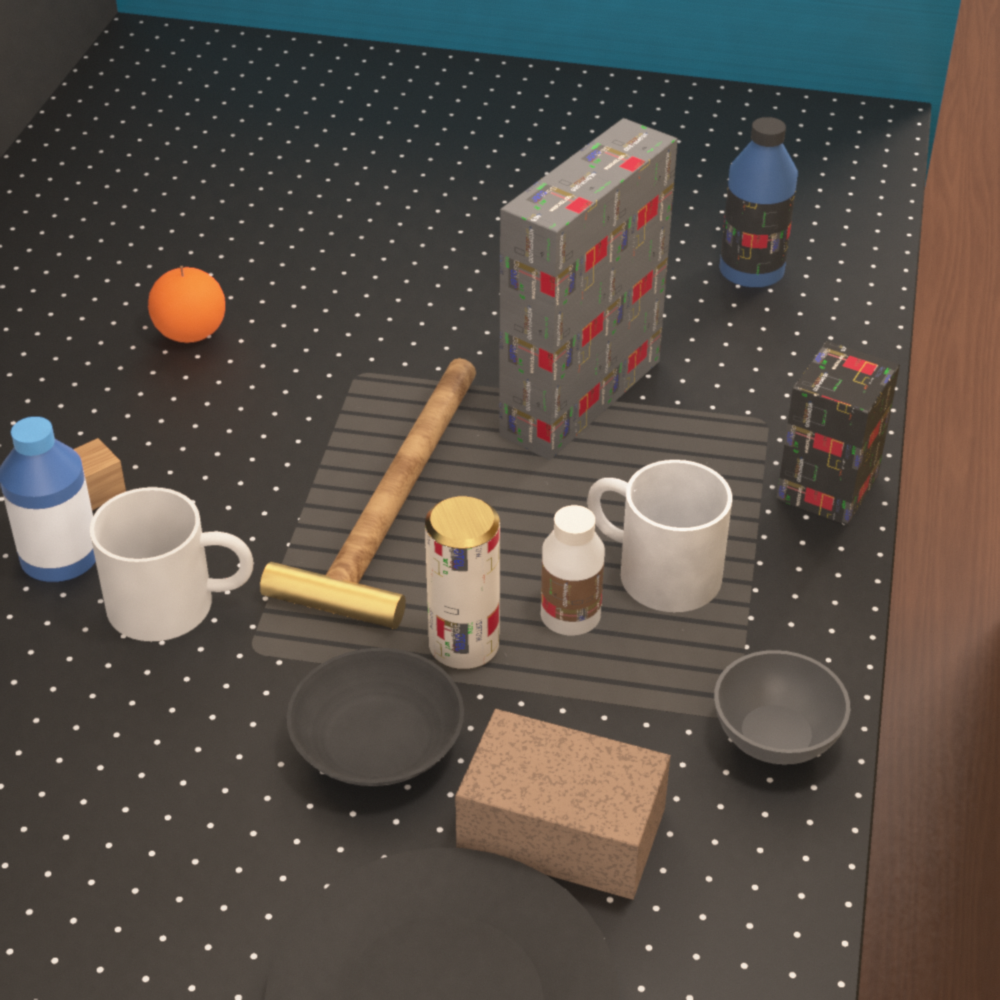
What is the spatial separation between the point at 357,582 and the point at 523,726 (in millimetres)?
229

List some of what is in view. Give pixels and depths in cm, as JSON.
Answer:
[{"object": "bottle", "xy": [759, 208], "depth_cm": 163.7}]

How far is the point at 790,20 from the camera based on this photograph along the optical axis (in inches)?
75.76

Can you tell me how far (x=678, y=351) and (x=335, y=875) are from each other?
0.637 m

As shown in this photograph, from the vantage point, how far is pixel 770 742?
1.277 meters

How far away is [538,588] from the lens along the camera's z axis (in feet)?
4.583

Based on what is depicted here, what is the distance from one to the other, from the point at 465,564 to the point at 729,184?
0.573m

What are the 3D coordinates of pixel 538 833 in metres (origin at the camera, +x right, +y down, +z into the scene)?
(0.025, 0.219, 1.169)

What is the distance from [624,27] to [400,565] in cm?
83.0

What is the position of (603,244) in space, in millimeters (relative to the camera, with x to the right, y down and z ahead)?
(83, -204, 1424)

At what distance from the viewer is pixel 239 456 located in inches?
59.53

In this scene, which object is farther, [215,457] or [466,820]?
[215,457]

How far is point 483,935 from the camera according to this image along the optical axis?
1.157m

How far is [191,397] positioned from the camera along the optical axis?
157.0cm

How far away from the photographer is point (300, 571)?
137.3 cm

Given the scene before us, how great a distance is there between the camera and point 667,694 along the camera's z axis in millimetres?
1316

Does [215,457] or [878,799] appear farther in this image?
[878,799]

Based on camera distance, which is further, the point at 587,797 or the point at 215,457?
the point at 215,457
